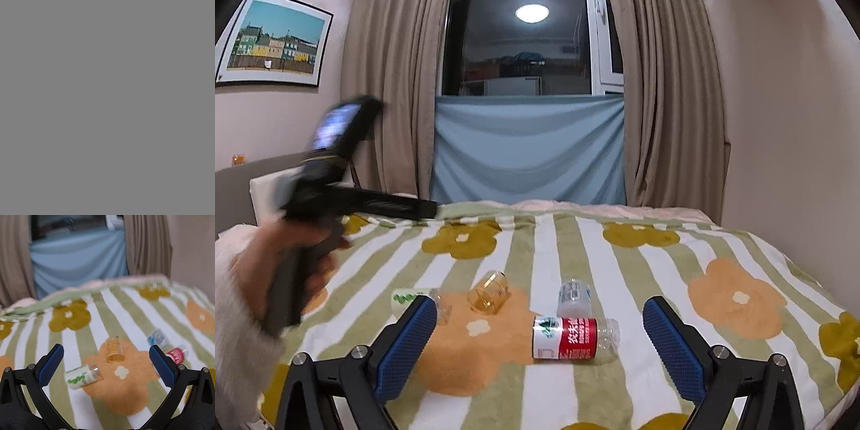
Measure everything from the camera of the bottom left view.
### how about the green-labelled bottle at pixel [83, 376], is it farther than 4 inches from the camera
yes

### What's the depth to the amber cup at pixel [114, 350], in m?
Roughly 0.317 metres from the viewpoint.

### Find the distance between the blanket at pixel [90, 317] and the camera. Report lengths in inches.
Estimated at 20.1 inches.

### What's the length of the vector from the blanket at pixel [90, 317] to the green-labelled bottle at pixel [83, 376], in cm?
approx 31.6 centimetres

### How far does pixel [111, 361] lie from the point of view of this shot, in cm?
Pixel [111, 361] sits about 33.3 centimetres away.

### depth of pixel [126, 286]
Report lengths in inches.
The depth is 27.8 inches.

